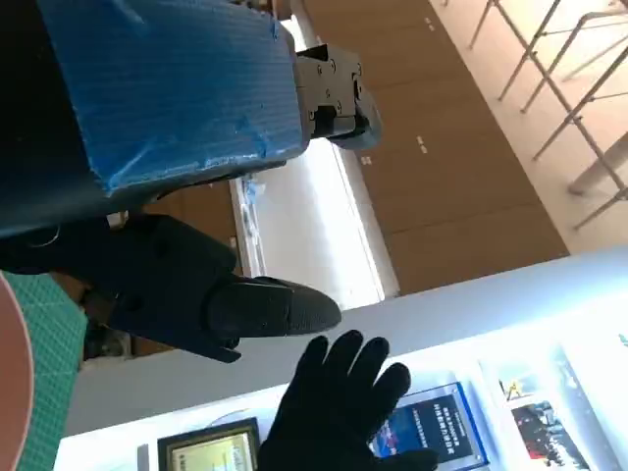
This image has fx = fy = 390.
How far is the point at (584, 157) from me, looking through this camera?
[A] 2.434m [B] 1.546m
[A]
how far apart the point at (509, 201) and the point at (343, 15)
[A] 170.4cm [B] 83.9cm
[A]
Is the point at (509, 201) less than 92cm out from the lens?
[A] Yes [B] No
[B]
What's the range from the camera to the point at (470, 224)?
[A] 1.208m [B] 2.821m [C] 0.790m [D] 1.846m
[D]
